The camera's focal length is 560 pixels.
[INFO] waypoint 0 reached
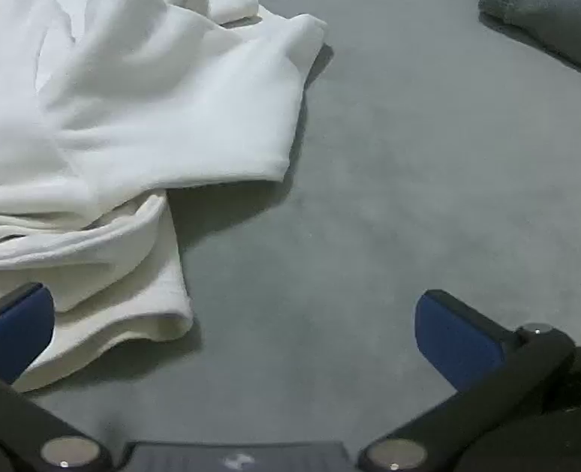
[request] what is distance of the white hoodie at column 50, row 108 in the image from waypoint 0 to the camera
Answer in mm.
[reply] about 207 millimetres
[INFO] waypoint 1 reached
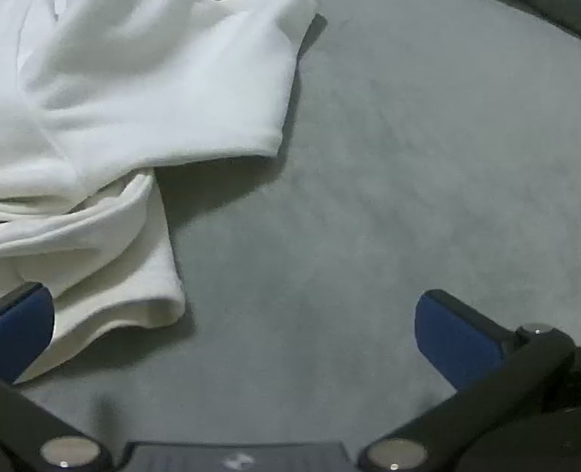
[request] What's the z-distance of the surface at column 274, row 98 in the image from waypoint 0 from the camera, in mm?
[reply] about 259 millimetres
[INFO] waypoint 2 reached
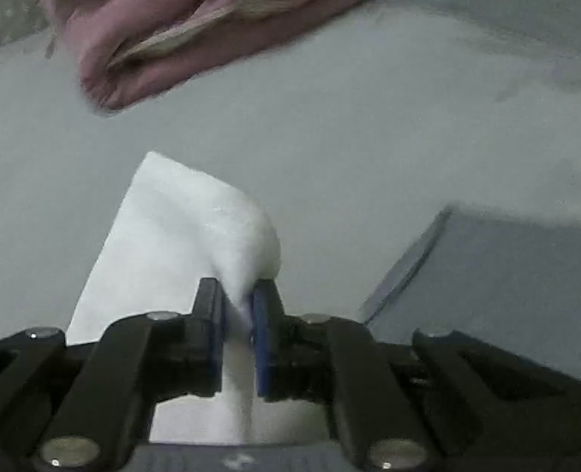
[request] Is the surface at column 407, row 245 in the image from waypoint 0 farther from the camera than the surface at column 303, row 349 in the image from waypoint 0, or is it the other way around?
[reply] the surface at column 407, row 245 in the image from waypoint 0
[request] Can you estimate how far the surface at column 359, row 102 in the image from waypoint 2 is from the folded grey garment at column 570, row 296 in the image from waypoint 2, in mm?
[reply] about 327 millimetres
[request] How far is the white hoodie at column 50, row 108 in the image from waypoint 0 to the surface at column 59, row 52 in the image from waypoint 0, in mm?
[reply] about 44 millimetres
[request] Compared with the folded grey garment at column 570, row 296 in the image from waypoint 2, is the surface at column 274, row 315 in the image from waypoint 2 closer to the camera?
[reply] yes
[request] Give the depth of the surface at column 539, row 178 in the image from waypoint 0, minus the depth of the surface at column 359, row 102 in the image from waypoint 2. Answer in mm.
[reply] -228 millimetres
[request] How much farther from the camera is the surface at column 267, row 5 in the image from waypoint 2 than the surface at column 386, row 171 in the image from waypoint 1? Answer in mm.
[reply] 435 millimetres
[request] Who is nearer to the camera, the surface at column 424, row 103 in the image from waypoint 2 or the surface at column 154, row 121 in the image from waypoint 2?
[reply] the surface at column 424, row 103 in the image from waypoint 2
